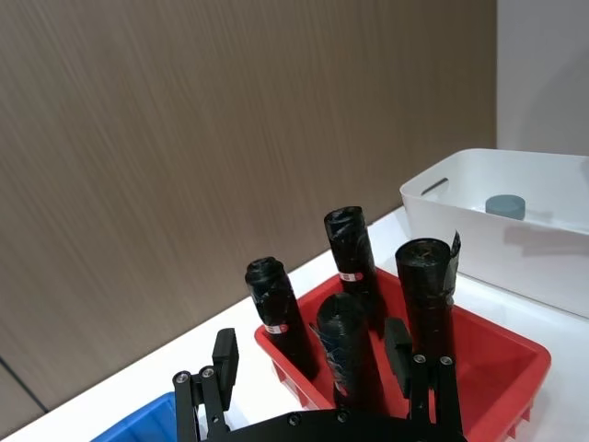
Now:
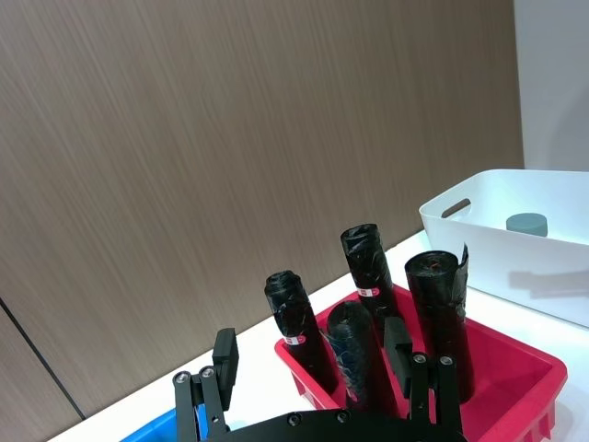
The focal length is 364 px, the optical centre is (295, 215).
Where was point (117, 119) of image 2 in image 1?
[72, 85]
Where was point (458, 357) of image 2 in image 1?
[444, 345]
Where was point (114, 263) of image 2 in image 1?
[75, 247]
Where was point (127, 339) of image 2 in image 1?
[93, 327]
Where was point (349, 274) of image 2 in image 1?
[328, 255]
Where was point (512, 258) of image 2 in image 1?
[493, 241]
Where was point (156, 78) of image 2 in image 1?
[118, 39]
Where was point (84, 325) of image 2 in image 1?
[43, 315]
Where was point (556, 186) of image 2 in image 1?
[534, 167]
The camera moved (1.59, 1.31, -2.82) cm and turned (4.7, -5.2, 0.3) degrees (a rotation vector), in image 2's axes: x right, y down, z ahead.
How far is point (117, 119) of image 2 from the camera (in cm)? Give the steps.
In image 1: (72, 85)
Lens distortion: small
With the camera's turn undone = (72, 85) rotated by (-4.7, 5.2, -0.3) degrees = (119, 124)
Shift in y = 124 - 119 = 5 px, too small to triangulate
Estimated depth ≈ 46.9 cm
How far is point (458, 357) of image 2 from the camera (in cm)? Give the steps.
In image 1: (444, 345)
Lens distortion: small
With the camera's turn undone = (444, 345) rotated by (-4.7, 5.2, -0.3) degrees = (491, 386)
Shift in x = 491 - 458 = 33 px
Pixels from centre = 491 - 295 = 196 px
Depth = (focal length × move right - pixels from centre × move ahead) / shift = (364 × 1.59 - 196 × (-2.82)) / 33 = (578.76 - (-552.72)) / 33 = 1131.48 / 33 = 34.3 cm
